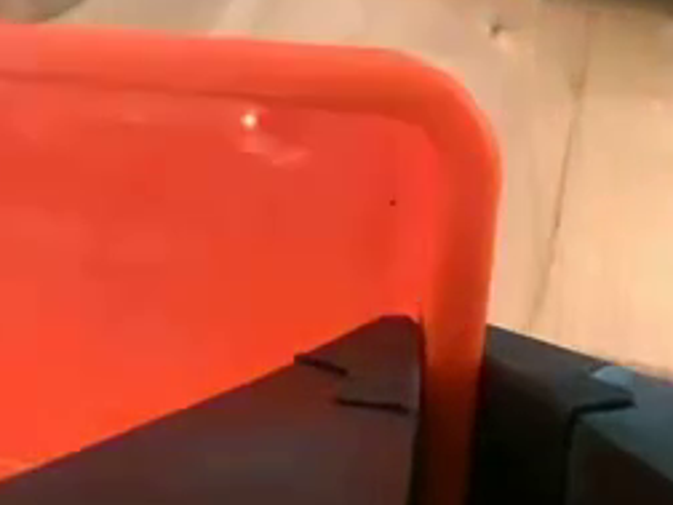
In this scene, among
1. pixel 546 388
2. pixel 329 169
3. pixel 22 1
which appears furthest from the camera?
pixel 22 1

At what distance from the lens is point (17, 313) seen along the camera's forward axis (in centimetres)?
17.3

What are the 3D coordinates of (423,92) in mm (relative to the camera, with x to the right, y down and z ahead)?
(8, -15, 80)

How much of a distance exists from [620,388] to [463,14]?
295 mm

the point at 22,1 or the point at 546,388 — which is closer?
the point at 546,388

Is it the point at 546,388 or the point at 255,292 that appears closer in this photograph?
the point at 546,388

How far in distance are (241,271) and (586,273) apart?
0.144 meters

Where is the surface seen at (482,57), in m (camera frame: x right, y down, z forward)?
(0.056, -0.075, 0.329)

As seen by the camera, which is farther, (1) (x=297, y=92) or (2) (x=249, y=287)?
(2) (x=249, y=287)

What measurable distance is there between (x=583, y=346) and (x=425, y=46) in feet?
0.450

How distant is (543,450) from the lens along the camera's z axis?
0.233 ft

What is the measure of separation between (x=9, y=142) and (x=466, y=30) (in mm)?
221

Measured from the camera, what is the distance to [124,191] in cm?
16.0

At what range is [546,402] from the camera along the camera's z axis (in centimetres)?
7.0

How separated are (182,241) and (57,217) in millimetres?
25

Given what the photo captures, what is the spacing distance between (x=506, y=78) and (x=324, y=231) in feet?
0.618

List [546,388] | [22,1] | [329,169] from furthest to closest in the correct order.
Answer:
[22,1] > [329,169] > [546,388]

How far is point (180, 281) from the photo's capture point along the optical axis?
0.542 ft

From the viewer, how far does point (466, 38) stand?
33.6cm

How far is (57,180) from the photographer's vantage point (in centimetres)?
16.1

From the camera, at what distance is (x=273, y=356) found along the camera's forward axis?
168 mm

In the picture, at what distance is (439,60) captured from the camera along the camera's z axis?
0.328 metres

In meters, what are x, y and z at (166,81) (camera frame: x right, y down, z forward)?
(-0.017, -0.017, 0.084)
